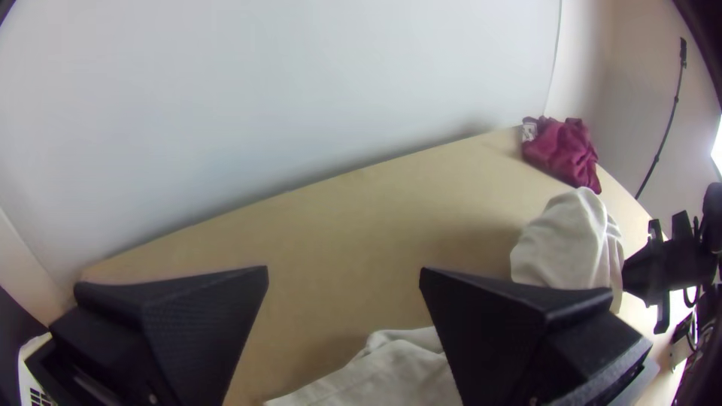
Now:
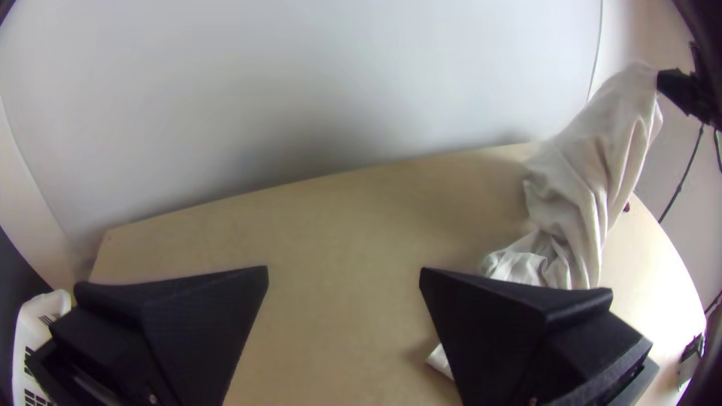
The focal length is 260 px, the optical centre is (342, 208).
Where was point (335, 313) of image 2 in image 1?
[282, 336]
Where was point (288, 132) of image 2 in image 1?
[234, 156]
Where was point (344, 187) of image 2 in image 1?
[289, 207]
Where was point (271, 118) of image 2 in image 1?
[216, 144]
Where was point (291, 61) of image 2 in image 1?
[227, 86]
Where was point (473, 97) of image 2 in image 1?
[422, 93]
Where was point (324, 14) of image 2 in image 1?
[254, 33]
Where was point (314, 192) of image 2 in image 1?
[261, 216]
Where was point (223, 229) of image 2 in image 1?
[181, 261]
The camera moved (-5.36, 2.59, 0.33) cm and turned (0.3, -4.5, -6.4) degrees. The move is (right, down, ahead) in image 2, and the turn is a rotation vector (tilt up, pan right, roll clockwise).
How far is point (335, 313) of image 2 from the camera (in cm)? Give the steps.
In image 1: (282, 336)
Lens distortion: too large to triangulate
Estimated depth ≈ 25.4 cm
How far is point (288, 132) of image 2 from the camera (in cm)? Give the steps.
In image 1: (234, 156)
Lens distortion: too large to triangulate
Estimated depth ≈ 46.9 cm
